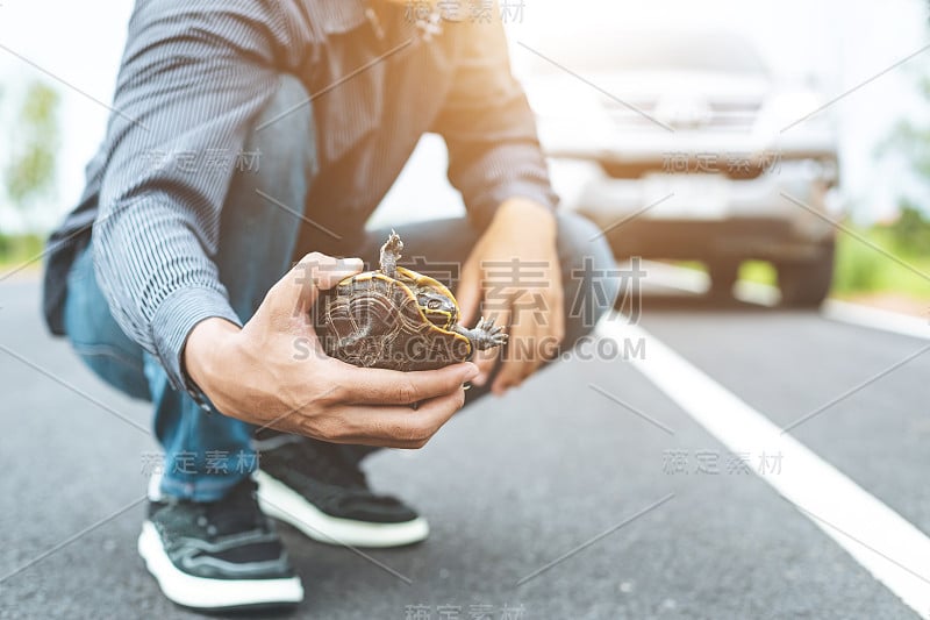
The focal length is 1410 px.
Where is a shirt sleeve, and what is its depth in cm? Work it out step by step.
Position in the image: (492, 127)
Endpoints: (473, 22), (489, 220)
Span in pixels = sqrt((489 - 473)^2 + (220 - 22)^2) = 199 px
Actual span ≈ 24.3 cm
Depth = focal length * actual span / span in pixels = 1410 * 24.3 / 199 = 172.2 cm
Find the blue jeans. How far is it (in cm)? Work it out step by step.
Position in the image: (260, 266)
Endpoints: (88, 364), (586, 220)
Span in pixels = sqrt((586 - 88)^2 + (364 - 220)^2) = 518 px
Actual span ≈ 56.4 cm
Depth = focal length * actual span / span in pixels = 1410 * 56.4 / 518 = 153.5 cm
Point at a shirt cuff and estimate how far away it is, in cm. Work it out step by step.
Position in the image: (181, 327)
Endpoints: (174, 389), (195, 286)
Span in pixels = sqrt((195 - 174)^2 + (389 - 286)^2) = 105 px
Actual span ≈ 9.3 cm
Depth = focal length * actual span / span in pixels = 1410 * 9.3 / 105 = 124.9 cm
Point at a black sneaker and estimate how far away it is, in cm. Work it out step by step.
Position in the image: (330, 496)
Endpoints: (259, 458), (419, 541)
Span in pixels = sqrt((419 - 259)^2 + (541 - 458)^2) = 180 px
Actual span ≈ 22.7 cm
Depth = focal length * actual span / span in pixels = 1410 * 22.7 / 180 = 177.8 cm
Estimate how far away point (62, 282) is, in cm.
168.6
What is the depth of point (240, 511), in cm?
158.0
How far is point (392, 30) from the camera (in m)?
1.530
